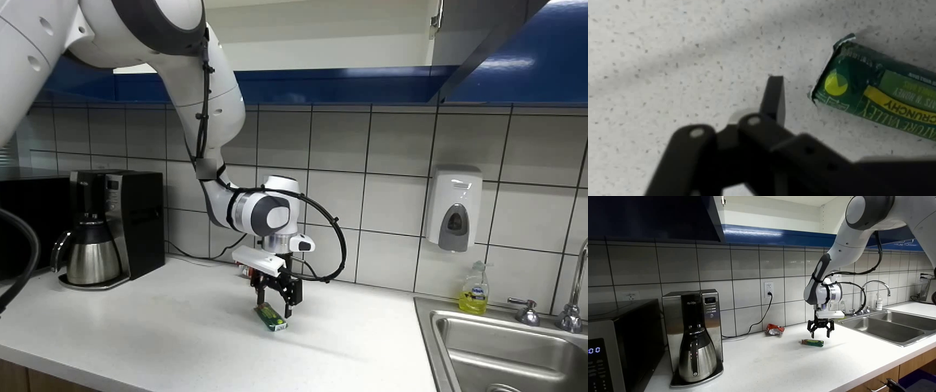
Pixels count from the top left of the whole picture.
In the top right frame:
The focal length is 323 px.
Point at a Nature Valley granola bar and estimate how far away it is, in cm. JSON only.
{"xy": [900, 100], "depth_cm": 19.5}
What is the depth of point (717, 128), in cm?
22.4
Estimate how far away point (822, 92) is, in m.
0.194
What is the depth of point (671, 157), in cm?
9.4
